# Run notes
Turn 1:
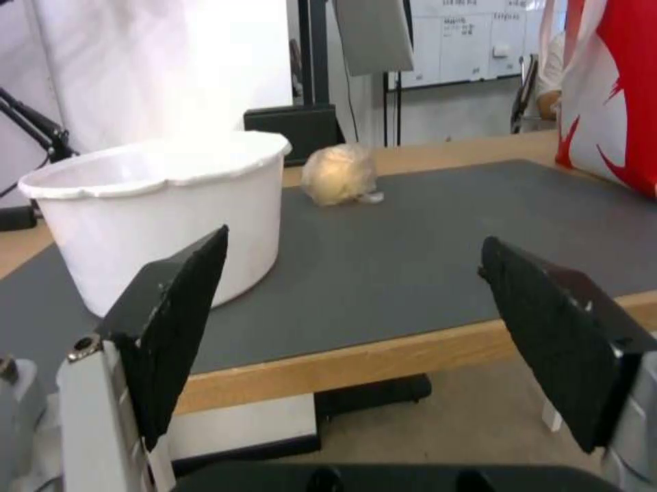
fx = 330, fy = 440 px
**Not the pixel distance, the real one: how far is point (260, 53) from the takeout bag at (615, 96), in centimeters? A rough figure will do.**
68 cm.

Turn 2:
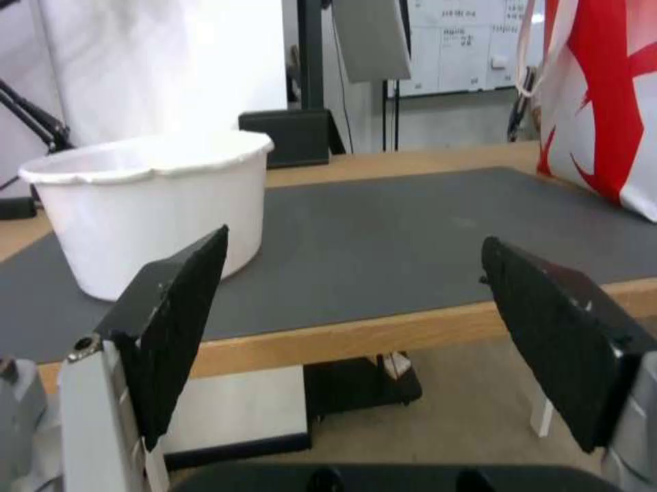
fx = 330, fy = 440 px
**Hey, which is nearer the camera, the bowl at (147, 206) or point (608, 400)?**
Point (608, 400).

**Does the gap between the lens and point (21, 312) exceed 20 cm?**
Yep.

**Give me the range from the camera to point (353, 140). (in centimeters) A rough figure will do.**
314 cm.

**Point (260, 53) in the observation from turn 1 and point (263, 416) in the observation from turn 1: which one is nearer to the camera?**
Point (260, 53) in the observation from turn 1.

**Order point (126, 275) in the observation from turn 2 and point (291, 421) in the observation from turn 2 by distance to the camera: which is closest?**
Point (126, 275) in the observation from turn 2.

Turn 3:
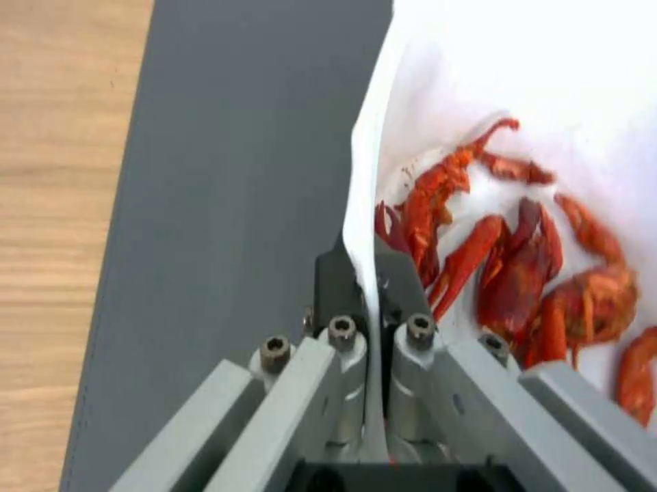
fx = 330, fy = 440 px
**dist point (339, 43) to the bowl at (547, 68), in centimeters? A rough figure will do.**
15 cm.

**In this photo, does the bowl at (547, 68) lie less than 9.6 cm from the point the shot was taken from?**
Nope.

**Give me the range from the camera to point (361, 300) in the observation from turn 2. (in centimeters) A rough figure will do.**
31 cm.

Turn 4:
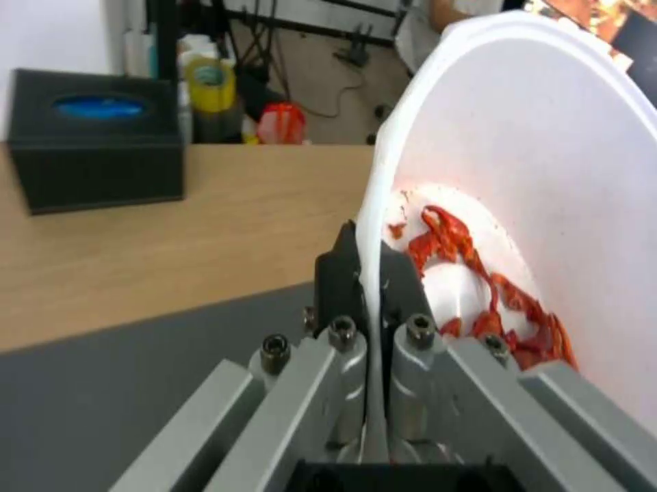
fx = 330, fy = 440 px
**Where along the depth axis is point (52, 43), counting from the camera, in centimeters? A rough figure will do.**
45 cm.

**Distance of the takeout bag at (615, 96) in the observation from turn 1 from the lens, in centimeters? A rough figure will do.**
43 cm.

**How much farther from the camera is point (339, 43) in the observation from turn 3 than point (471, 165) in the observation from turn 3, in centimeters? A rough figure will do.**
5 cm.

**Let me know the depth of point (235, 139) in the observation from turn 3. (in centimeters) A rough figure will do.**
23 cm.

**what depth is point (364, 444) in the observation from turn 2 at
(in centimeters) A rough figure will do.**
118 cm.

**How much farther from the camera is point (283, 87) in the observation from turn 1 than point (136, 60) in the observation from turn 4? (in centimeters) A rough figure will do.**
14 cm.

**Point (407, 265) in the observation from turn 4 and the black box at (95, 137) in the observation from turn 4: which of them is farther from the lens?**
The black box at (95, 137) in the observation from turn 4.

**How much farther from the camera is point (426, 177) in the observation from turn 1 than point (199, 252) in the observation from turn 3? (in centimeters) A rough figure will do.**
40 cm.

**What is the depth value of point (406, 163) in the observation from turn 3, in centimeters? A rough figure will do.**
21 cm.

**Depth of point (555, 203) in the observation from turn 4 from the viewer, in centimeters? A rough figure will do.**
21 cm.

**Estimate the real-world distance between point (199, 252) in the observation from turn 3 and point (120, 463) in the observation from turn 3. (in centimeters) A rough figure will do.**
9 cm.

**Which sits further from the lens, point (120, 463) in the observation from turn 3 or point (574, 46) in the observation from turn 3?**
Point (574, 46) in the observation from turn 3.

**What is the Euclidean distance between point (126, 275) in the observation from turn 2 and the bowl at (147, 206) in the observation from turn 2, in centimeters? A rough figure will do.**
6 cm.

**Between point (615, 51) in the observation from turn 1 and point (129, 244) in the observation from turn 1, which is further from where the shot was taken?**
Point (615, 51) in the observation from turn 1.

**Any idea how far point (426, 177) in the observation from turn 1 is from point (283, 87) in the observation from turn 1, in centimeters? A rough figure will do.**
42 cm.

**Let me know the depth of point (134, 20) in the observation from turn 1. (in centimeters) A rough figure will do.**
74 cm.

